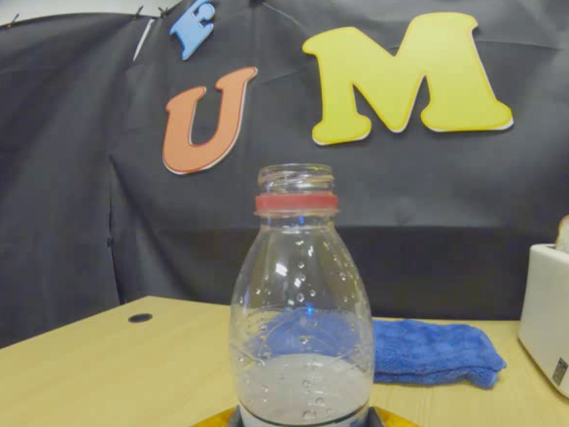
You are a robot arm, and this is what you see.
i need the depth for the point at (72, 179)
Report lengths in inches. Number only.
37.5
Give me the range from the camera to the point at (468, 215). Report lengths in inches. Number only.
16.5
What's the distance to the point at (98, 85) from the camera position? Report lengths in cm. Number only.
106.4
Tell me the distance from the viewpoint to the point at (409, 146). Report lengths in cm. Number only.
47.9
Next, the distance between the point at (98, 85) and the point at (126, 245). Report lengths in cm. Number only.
82.0
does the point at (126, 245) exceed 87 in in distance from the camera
no
